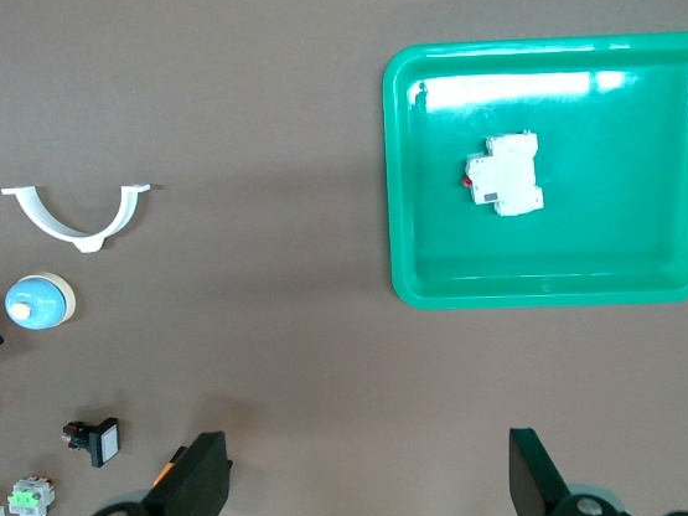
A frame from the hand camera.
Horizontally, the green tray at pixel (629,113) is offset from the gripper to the right.
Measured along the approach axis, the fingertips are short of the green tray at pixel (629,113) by 33 centimetres.
